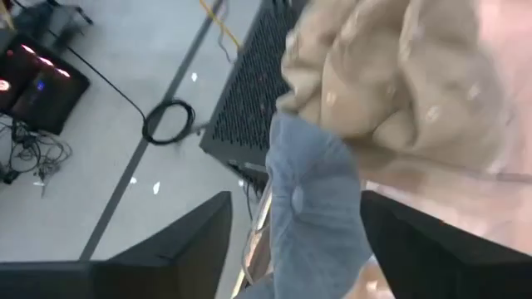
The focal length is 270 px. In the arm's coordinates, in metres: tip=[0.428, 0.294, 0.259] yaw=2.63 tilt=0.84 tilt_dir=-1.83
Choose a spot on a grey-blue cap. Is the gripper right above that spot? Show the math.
Grey-blue cap: pixel (314, 218)
Going straight down, the gripper lands at: (311, 224)
Offset right in the picture ≈ 0.002 m
Offset up in the picture ≈ 0.005 m
Picture right, in the arm's axes = (cos(yaw), sin(yaw)) = (cos(2.63), sin(2.63)) = (-0.872, 0.490)
Picture up, in the arm's axes = (-sin(yaw), cos(yaw)) = (-0.490, -0.872)
Move = offset right × picture right + offset up × picture up = 0.002 × (-0.872, 0.490) + 0.005 × (-0.490, -0.872) = (-0.004, -0.003) m
Target = tip + move = (0.428, 0.294) + (-0.004, -0.003) = (0.424, 0.291) m
Distance to move = √((-0.004)² + (-0.003)²) = 0.005 m
Lined up (within 0.02 m)? 0.005 < 0.02, so yes
